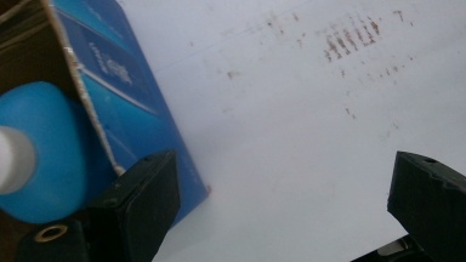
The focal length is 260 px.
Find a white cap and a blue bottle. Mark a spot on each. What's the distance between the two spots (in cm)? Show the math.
White cap: at (13, 159), depth: about 11.7 cm
Blue bottle: at (39, 151), depth: about 13.4 cm
Offset across the image: about 0.4 cm
Depth offset = 13.4 - 11.7 = 1.7 cm
Distance = sqrt(offset across the image^2 + depth offset^2) = sqrt(0.4^2 + 1.7^2) = 1.7 cm
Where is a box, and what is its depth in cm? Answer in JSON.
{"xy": [130, 79], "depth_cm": 21.8}
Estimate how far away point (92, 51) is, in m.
0.170
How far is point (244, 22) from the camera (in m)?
0.307
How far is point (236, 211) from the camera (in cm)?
30.4
